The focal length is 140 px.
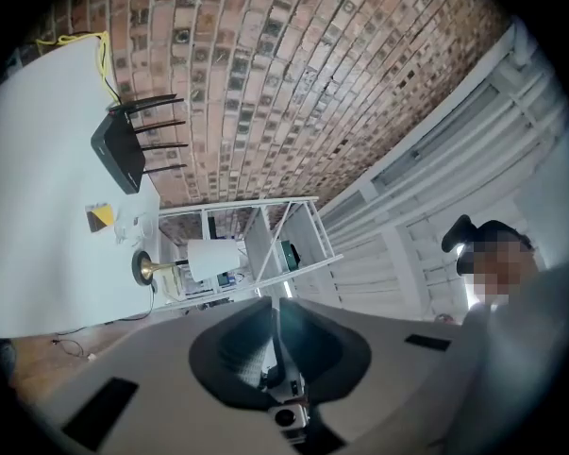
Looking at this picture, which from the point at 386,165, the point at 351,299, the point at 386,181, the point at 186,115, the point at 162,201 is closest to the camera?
the point at 186,115

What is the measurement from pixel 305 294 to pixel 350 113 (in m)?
4.446

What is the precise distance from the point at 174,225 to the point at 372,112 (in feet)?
6.187

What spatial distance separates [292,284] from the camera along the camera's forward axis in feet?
15.637

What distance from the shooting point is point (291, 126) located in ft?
2.199

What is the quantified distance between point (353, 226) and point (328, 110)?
5.435 ft

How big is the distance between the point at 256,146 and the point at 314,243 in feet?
3.524

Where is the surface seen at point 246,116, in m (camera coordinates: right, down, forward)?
(-0.170, -0.514, 0.545)

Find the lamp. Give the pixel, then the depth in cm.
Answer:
(214,260), 52.9 cm

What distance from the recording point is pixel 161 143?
477mm

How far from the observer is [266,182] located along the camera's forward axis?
1106 mm

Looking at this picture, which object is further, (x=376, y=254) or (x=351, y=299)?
(x=351, y=299)

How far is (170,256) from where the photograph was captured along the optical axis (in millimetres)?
1290

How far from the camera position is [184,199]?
0.928 m

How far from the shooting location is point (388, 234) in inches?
62.23

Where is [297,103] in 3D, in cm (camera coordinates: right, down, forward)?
(7.0, -59.1, 55.0)

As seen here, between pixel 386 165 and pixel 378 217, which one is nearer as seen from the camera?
pixel 386 165

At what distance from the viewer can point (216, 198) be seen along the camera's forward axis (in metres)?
1.067
